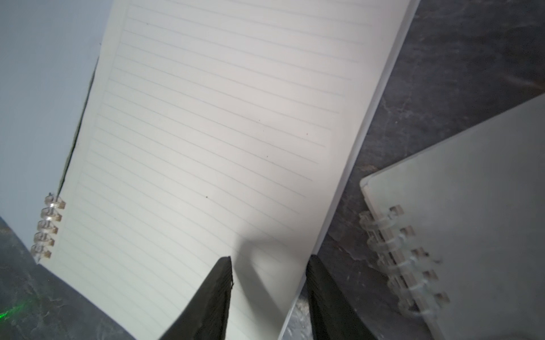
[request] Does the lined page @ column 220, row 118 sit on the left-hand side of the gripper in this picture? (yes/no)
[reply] yes
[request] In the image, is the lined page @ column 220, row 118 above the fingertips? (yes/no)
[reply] yes
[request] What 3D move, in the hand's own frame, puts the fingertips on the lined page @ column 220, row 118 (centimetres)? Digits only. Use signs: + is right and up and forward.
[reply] -2.9, 6.0, 5.1
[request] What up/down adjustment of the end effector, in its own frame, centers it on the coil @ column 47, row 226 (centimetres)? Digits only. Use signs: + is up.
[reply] -2.5
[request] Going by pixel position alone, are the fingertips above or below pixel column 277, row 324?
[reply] above
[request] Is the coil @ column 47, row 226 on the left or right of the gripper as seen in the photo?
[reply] left
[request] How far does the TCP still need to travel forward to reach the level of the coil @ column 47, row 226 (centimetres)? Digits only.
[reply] 5.4
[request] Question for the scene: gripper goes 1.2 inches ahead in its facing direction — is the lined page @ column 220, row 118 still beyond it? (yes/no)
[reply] yes
